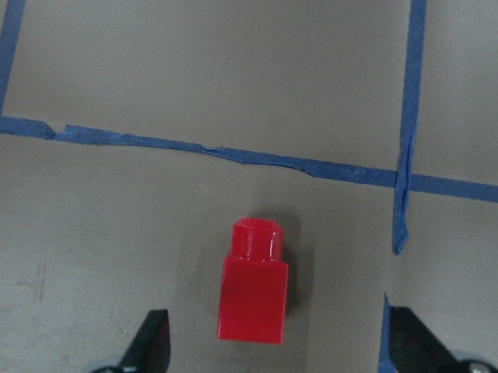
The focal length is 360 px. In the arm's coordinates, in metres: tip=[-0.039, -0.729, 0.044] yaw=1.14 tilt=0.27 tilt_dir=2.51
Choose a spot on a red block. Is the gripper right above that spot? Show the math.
Red block: pixel (251, 315)
Where the gripper would land: (274, 312)
Error right in the picture ≈ -0.011 m
Error up in the picture ≈ -0.001 m
Picture right, in the arm's axes = (cos(yaw), sin(yaw)) = (cos(1.14), sin(1.14)) = (0.418, 0.909)
Picture up, in the arm's axes = (-sin(yaw), cos(yaw)) = (-0.909, 0.418)
Move = error right · picture right + error up · picture up = -0.011 · (0.418, 0.909) + (-0.001) · (-0.909, 0.418) = (-0.004, -0.010) m
Target = tip + move = (-0.039, -0.729) + (-0.004, -0.010) = (-0.043, -0.739) m
Distance to move = √((-0.004)² + (-0.010)²) = 0.011 m
Lined up (within 0.02 m)? 0.011 < 0.02, so yes
